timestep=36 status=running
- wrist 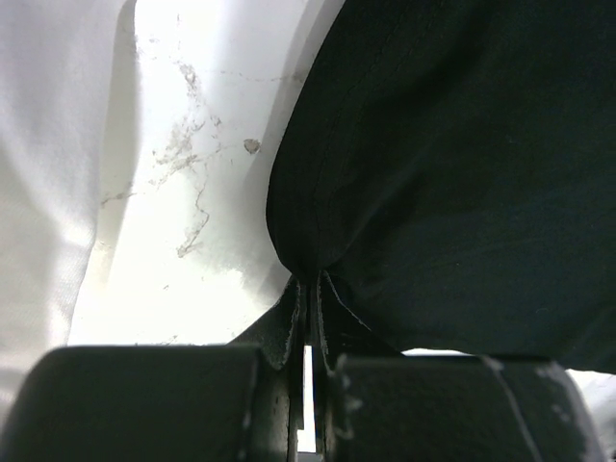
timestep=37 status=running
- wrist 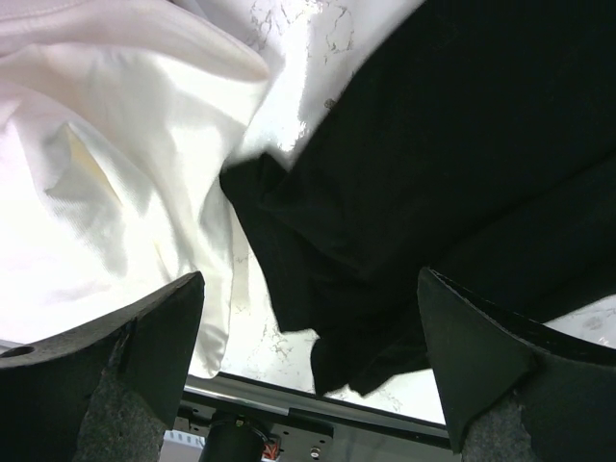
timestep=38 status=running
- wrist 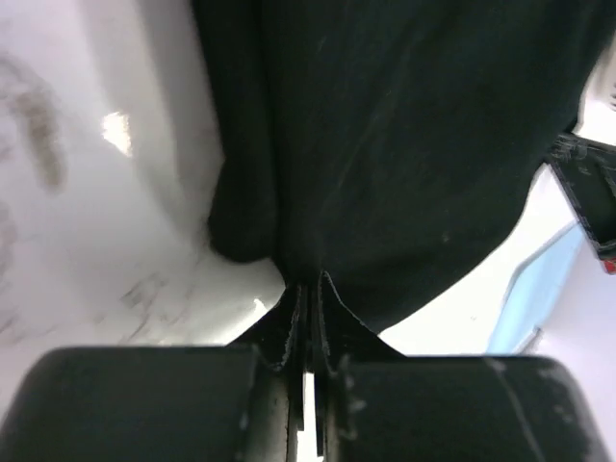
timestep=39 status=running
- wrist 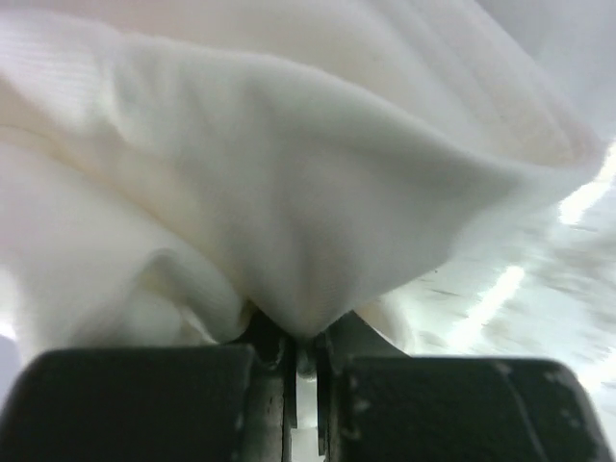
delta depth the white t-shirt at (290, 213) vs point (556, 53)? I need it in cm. 2.8
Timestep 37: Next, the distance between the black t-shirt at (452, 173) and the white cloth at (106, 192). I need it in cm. 18.2
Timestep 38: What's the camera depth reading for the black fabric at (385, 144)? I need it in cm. 15.9
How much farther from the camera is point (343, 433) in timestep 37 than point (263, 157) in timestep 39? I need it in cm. 29.7
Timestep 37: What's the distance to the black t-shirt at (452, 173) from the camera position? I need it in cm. 22.0
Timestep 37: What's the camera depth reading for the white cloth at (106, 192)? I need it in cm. 16.3
